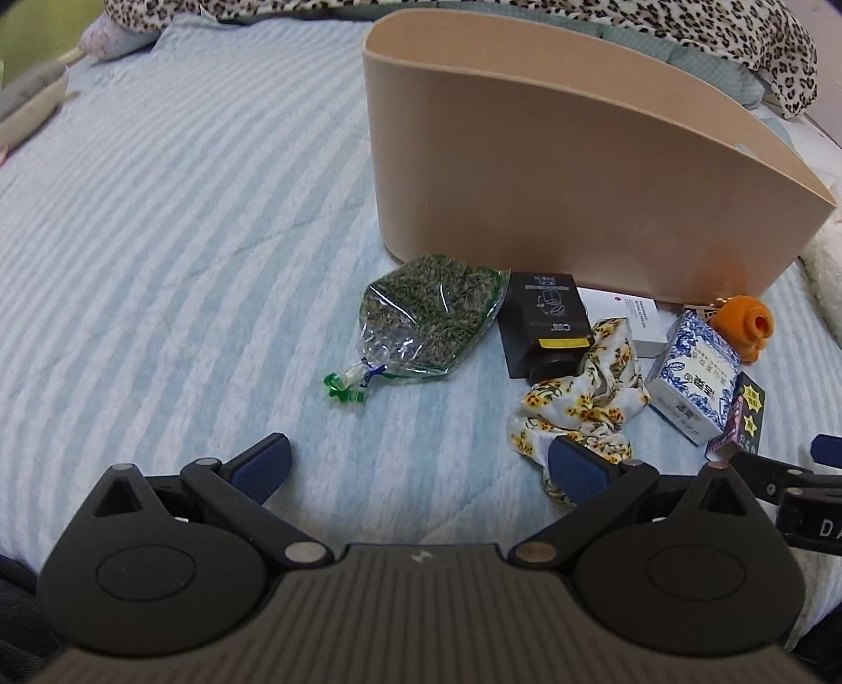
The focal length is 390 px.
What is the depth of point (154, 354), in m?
0.17
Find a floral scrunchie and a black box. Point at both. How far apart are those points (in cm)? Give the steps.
Floral scrunchie: at (584, 399), depth ≈ 14.2 cm
Black box: at (547, 321), depth ≈ 16.1 cm
Gap in the image plane ≈ 3.3 cm
Depth gap = 16.1 - 14.2 = 1.9 cm
Total distance = √(gap in the image plane² + depth gap²) = √(3.3² + 1.9²) = 3.8 cm
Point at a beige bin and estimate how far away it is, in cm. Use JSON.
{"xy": [553, 174], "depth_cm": 14.9}
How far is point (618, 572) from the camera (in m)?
0.05
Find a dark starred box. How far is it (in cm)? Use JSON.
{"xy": [742, 415], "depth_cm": 14.9}
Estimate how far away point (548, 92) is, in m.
0.12
